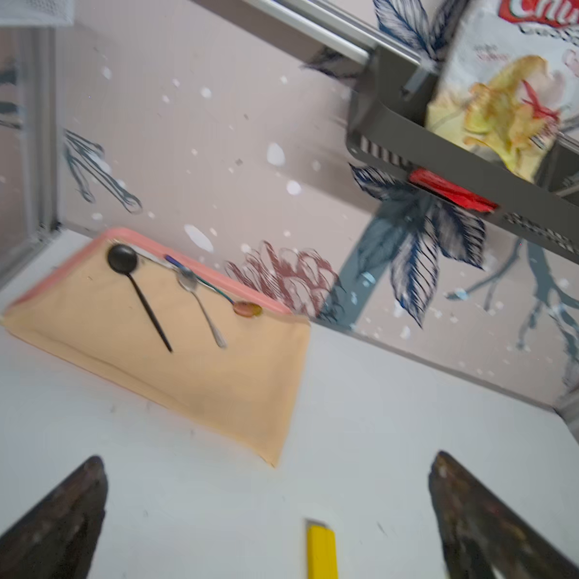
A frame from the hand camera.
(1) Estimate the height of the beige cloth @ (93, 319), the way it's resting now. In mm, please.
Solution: 19 mm
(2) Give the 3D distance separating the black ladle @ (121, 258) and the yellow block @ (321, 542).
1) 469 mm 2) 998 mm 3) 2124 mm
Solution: 1
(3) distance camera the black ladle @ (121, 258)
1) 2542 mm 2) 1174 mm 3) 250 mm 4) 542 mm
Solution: 4
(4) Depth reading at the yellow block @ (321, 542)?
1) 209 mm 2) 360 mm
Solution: 2
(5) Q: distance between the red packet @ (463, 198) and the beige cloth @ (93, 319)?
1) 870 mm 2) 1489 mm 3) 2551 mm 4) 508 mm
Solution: 4
